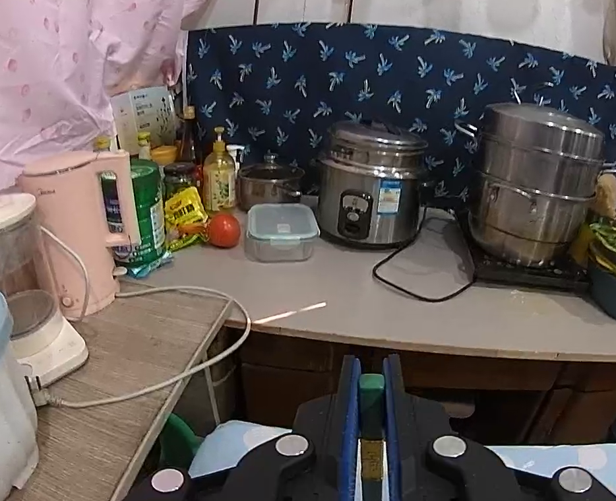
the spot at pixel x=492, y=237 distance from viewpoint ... 806 mm
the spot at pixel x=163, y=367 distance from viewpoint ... 514 mm
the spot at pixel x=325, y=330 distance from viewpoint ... 657 mm
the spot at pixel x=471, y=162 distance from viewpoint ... 1083 mm
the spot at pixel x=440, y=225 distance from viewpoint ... 1089 mm
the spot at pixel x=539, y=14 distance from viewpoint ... 932 mm
